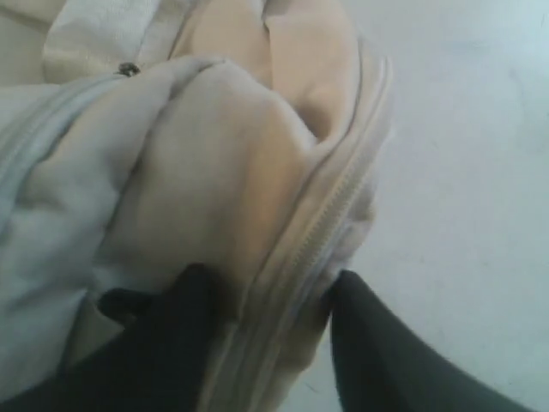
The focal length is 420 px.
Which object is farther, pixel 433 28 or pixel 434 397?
pixel 433 28

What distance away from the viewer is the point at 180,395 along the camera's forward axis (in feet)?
0.28

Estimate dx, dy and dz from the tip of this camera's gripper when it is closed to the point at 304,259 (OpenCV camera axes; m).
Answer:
(0.008, -0.014, -0.016)

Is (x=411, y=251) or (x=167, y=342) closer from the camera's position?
(x=167, y=342)

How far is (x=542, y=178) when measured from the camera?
265 millimetres

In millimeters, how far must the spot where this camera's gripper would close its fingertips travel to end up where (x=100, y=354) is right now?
55

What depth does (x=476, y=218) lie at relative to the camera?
0.26 metres

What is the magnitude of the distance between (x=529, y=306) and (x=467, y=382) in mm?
223

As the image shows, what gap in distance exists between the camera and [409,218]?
0.845 feet

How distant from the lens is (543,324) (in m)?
0.25

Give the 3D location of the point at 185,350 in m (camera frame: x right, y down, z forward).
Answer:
(-0.018, 0.034, 0.089)

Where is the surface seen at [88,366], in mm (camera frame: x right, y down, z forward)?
(-30, 29, 70)

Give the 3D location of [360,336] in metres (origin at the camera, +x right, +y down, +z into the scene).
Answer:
(0.018, 0.032, 0.090)

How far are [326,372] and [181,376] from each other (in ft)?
0.59

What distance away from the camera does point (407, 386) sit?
6.7cm

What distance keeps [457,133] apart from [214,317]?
0.691ft

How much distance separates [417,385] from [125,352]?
4.9 centimetres

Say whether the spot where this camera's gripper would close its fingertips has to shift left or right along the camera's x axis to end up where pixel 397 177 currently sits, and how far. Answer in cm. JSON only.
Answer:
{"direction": "right", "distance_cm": 7.7}

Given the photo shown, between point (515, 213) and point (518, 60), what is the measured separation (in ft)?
0.33

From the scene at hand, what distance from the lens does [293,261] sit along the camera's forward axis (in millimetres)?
105

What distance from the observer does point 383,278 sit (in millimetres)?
252

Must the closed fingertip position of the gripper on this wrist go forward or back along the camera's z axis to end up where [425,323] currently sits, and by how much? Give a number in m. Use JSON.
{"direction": "forward", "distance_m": 0.130}

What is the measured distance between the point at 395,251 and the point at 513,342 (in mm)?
86

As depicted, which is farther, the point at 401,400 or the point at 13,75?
the point at 13,75

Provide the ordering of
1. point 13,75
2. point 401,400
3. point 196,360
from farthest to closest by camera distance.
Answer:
point 13,75 → point 196,360 → point 401,400

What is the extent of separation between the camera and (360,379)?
0.09 m

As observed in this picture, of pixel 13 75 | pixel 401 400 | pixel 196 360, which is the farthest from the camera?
pixel 13 75
